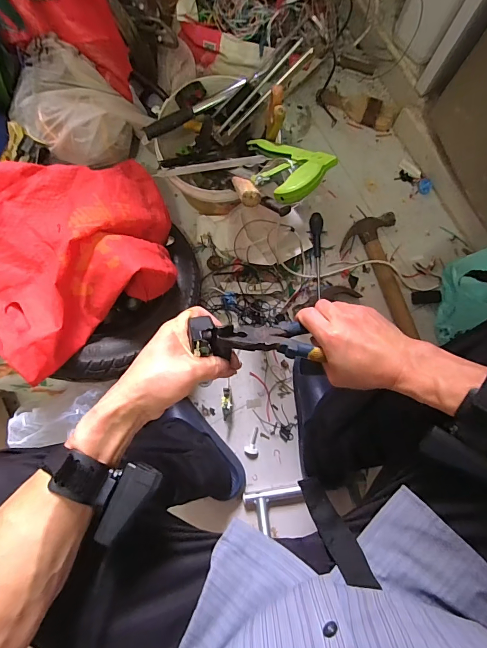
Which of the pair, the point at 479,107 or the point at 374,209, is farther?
the point at 374,209

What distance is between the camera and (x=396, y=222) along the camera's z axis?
0.769 metres

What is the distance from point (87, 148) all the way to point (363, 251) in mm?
594

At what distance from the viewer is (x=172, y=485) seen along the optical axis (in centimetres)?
55.4

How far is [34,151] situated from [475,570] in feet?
2.903

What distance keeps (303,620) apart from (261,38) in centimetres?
83.6

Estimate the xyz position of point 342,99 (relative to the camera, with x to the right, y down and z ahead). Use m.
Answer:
(0.223, -0.505, 0.789)

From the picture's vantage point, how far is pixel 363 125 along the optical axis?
2.609ft

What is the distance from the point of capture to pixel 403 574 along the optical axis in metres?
0.347

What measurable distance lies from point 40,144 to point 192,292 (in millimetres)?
397

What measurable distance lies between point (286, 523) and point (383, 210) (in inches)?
27.97

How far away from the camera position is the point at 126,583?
13.84 inches

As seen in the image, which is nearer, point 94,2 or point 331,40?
point 94,2

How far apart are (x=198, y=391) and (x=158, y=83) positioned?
0.658 meters

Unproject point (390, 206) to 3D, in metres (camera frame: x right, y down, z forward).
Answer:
(0.324, -0.258, 0.772)

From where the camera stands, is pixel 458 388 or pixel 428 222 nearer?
pixel 458 388

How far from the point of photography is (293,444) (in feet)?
2.441

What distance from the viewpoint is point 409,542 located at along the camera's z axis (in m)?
0.356

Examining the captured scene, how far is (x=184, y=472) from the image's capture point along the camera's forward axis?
56.9 centimetres

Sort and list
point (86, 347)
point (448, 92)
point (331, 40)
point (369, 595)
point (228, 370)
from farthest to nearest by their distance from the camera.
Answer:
point (331, 40) → point (448, 92) → point (86, 347) → point (228, 370) → point (369, 595)

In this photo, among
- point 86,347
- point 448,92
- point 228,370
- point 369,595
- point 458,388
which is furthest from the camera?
point 448,92

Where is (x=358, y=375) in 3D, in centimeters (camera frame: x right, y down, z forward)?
(12.2, 5.4, 37.2)

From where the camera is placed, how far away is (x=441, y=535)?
1.137ft
